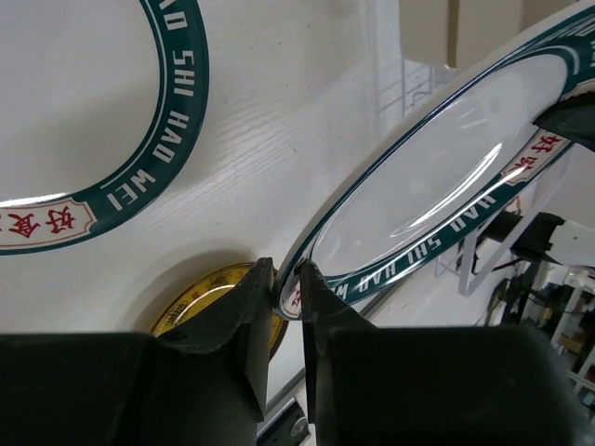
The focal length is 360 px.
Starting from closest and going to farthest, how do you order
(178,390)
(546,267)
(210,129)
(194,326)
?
(178,390), (194,326), (210,129), (546,267)

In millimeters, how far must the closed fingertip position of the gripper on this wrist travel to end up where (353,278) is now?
65

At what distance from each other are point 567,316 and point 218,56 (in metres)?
4.026

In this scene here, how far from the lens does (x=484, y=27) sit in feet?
0.663

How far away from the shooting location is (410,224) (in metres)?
0.203

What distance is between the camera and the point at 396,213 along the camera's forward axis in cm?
19.0

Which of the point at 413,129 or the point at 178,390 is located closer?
the point at 178,390

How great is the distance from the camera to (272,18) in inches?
9.62

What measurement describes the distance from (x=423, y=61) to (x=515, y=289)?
42.86 inches

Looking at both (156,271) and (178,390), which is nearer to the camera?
(178,390)

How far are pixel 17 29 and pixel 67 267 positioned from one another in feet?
0.405

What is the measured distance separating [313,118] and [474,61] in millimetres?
129

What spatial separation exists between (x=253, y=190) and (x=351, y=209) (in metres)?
0.140

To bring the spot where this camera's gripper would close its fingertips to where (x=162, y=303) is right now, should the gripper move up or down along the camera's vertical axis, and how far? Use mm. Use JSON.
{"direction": "down", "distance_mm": 40}

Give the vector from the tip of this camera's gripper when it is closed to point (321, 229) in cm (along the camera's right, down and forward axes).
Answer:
(1.3, -1.6, -1.9)

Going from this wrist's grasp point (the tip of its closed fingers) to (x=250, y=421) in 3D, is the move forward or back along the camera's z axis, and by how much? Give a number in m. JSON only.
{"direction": "back", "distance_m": 0.066}

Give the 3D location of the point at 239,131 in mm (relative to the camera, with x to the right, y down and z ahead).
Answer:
(-43, -69, 260)

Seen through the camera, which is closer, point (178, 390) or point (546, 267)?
point (178, 390)

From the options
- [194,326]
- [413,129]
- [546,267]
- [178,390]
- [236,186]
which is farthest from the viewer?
[546,267]

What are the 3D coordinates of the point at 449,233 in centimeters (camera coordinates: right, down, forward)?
(9.0, 0.3, 21.8)

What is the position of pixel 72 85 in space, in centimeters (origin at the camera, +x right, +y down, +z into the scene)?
(-11.3, -7.1, 17.9)

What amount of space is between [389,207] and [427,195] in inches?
1.00

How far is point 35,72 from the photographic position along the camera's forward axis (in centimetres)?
16.8

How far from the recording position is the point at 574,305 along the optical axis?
303.7 cm

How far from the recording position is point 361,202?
0.167 metres

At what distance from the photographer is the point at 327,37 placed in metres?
0.283

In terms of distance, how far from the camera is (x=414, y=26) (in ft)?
0.796
